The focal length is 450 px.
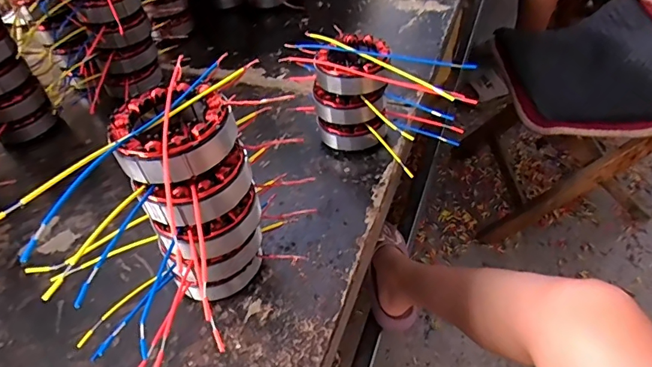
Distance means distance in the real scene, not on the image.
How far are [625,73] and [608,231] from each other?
1.237 feet

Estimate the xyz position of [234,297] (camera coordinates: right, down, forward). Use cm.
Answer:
(-8.7, 10.9, 42.7)

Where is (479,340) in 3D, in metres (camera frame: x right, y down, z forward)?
(0.200, 0.204, 0.582)

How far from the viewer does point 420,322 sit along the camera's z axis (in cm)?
96.4

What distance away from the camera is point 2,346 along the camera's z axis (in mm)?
413

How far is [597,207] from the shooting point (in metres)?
1.110

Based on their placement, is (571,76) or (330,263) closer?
(330,263)

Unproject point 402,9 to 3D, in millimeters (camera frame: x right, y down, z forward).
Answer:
(142, -323, 828)

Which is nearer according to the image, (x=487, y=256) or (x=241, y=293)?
(x=241, y=293)

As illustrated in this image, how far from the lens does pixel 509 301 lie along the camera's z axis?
0.515 metres

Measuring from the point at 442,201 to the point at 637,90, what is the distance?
48.8cm

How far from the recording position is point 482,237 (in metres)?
1.086

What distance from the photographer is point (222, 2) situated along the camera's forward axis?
0.890 m

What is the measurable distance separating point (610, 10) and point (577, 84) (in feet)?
0.628

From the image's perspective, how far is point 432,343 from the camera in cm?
94.0

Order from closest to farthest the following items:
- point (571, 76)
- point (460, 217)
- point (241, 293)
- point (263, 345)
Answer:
point (263, 345)
point (241, 293)
point (571, 76)
point (460, 217)

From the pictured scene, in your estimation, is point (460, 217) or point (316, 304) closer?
point (316, 304)

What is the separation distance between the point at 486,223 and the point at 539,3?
67.9 cm

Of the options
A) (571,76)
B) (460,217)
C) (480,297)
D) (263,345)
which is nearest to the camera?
(263,345)

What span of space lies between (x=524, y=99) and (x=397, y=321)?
0.504 m

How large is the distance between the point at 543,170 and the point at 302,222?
960 millimetres

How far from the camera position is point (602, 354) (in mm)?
411

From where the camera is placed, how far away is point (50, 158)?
61.5 cm
